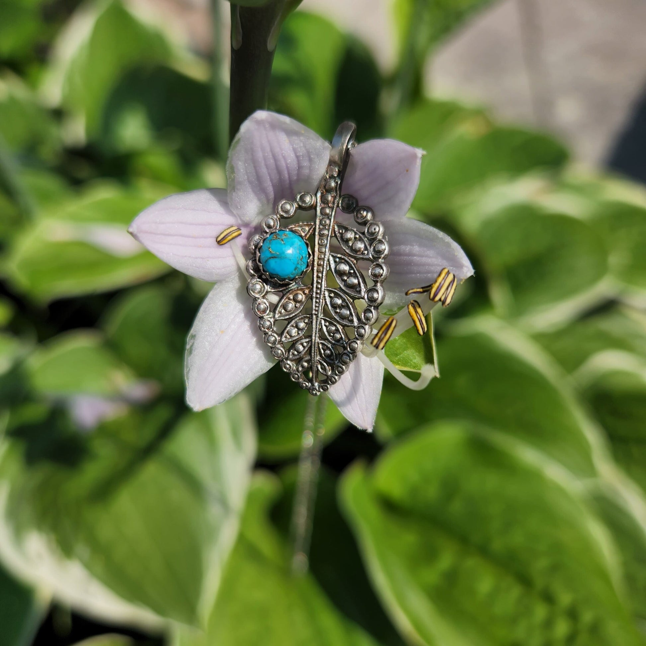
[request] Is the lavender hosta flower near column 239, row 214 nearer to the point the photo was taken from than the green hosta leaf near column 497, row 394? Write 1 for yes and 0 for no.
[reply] 1
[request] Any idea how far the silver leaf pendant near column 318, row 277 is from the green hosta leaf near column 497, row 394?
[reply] Straight line: 0.117 m.
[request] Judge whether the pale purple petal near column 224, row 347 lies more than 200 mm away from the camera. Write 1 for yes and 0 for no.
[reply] 0
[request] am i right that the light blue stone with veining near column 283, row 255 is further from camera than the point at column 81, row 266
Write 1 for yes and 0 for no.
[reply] 0
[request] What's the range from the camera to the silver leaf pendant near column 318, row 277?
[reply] The camera is 0.130 m from the silver leaf pendant near column 318, row 277.
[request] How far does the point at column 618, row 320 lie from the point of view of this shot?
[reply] Around 0.290 m.
